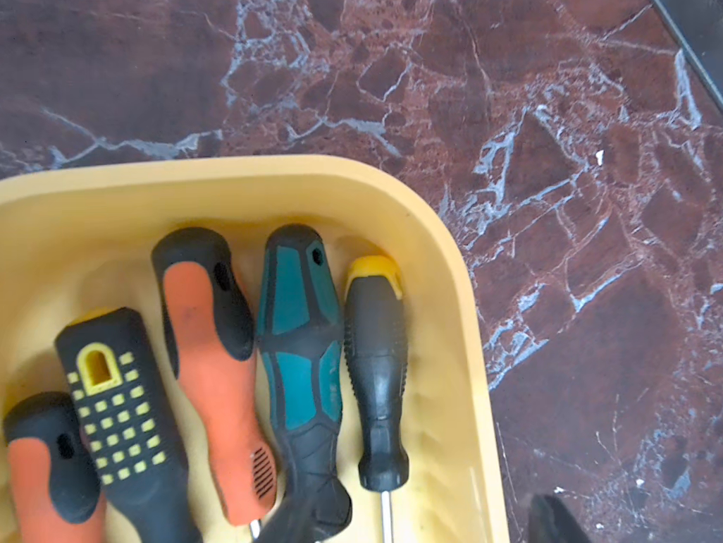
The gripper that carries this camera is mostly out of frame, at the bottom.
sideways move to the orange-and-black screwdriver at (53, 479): 11.7 centimetres to the left
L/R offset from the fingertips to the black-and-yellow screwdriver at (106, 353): 10.3 centimetres to the left
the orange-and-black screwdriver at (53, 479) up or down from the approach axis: down
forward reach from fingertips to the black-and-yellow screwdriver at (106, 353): 6.3 centimetres
